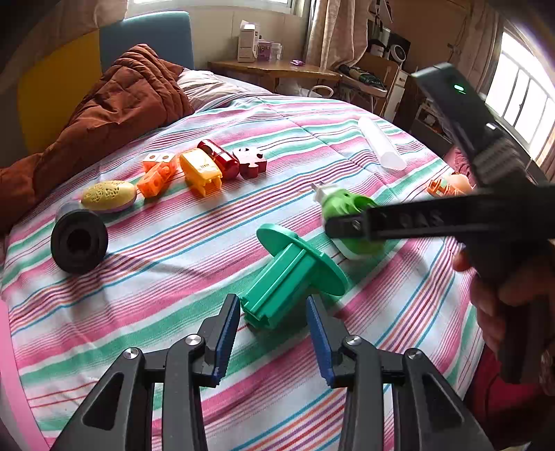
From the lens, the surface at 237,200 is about 20.8 cm away.
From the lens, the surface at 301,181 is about 23.5 cm away.
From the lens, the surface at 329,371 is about 6.7 cm away.
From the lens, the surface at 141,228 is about 17.5 cm away.
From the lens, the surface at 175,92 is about 30.3 cm away.
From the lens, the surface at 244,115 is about 33.1 cm away.
